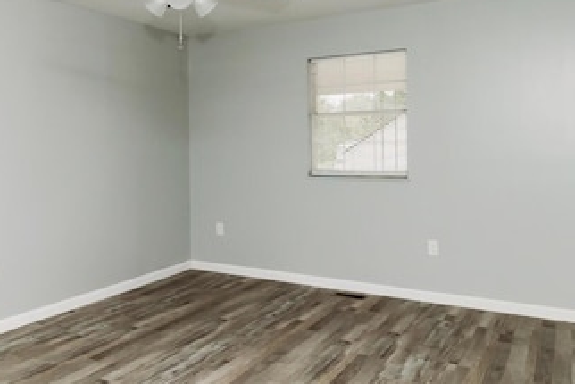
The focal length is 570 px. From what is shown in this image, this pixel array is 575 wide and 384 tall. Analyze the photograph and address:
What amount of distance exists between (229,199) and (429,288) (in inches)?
78.1

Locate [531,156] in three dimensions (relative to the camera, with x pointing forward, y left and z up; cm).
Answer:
(451, -177, 28)

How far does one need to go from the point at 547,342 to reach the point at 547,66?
1919mm

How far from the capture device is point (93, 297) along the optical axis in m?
4.56

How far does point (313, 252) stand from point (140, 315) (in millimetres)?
1737

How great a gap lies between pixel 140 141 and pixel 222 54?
49.3 inches

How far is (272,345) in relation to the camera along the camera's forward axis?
377 centimetres

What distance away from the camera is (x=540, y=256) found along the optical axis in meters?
4.55

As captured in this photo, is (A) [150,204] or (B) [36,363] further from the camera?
(A) [150,204]

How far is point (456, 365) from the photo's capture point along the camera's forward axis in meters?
3.57

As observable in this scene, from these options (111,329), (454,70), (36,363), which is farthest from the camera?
(454,70)

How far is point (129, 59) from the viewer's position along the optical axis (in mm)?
4871

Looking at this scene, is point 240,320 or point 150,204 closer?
point 240,320

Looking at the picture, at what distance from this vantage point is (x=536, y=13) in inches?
173

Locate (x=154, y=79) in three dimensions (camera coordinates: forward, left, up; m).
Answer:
(5.21, 1.27, 1.07)

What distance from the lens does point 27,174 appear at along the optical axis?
3.92 m

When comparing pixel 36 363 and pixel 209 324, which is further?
pixel 209 324

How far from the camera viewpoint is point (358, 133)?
514 cm

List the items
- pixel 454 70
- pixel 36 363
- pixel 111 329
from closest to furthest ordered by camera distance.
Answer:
pixel 36 363 < pixel 111 329 < pixel 454 70

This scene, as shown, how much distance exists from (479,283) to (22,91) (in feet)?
12.3

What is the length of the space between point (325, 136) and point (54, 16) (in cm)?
258

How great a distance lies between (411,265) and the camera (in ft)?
16.3

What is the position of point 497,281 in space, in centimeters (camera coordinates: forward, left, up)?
(470, -156, -66)
